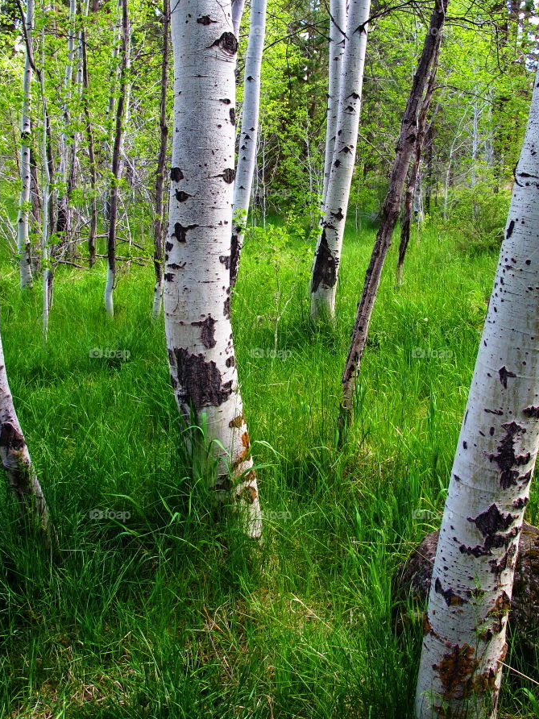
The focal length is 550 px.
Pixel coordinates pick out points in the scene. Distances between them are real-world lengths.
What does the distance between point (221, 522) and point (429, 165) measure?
1541 cm

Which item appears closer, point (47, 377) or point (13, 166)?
point (47, 377)

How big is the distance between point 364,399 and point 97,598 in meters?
2.03

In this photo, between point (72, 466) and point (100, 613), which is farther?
point (72, 466)

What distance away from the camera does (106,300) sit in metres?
5.88

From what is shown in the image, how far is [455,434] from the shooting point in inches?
129

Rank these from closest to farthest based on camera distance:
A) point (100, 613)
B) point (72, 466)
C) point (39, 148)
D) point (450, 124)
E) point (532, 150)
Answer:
1. point (532, 150)
2. point (100, 613)
3. point (72, 466)
4. point (39, 148)
5. point (450, 124)

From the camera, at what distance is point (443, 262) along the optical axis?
8.62 metres

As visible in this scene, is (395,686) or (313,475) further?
(313,475)

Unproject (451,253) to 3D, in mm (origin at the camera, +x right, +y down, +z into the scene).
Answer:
(3048, -1797, 9097)

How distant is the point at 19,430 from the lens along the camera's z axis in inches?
104

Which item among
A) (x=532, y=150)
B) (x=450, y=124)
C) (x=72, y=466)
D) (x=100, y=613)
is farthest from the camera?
(x=450, y=124)

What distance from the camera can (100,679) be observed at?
2154mm

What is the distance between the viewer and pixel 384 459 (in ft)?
10.4

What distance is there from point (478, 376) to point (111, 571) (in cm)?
185

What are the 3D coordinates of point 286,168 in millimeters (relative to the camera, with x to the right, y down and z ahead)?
(615, -6943, 19254)

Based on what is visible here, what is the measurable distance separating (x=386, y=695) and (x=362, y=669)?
0.13 m

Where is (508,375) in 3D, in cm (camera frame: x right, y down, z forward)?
(61, 3, 142)

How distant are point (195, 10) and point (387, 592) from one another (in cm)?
259

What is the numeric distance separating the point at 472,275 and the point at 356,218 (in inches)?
328

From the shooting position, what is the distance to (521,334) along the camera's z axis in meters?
1.39

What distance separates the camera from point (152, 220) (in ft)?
20.5

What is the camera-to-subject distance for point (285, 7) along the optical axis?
13491mm
